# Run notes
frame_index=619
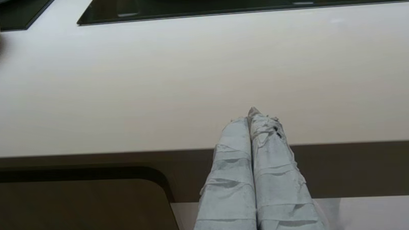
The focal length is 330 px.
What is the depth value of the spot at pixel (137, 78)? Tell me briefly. Roughly 0.378 m.
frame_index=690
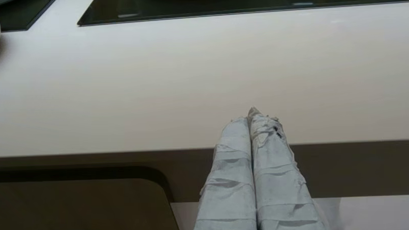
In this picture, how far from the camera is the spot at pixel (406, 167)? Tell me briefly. Somewhere near 0.280 m.
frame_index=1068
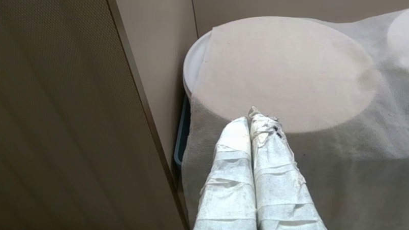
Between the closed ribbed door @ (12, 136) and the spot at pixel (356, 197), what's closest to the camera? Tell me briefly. The spot at pixel (356, 197), it seems.
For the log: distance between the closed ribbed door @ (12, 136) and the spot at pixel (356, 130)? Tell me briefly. It's about 0.397 m.
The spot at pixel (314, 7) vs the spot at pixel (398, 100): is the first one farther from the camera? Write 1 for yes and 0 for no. 1
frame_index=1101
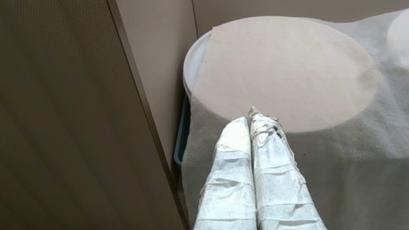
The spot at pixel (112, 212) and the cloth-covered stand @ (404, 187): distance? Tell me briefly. Best guess: 0.410 m.
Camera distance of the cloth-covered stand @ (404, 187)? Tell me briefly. I'd say 0.343 m.
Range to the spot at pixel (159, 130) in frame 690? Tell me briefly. That's 0.303 m.
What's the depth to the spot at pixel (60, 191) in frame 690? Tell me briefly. 0.315 m, roughly.
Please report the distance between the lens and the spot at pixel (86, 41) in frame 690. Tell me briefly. Maybe 0.467 m.
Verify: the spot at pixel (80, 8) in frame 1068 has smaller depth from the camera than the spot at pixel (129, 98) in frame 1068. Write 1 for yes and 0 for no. 1
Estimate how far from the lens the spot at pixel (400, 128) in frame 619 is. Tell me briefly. Maybe 0.271 m.
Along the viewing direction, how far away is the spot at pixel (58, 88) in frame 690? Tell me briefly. It's 0.380 m away.
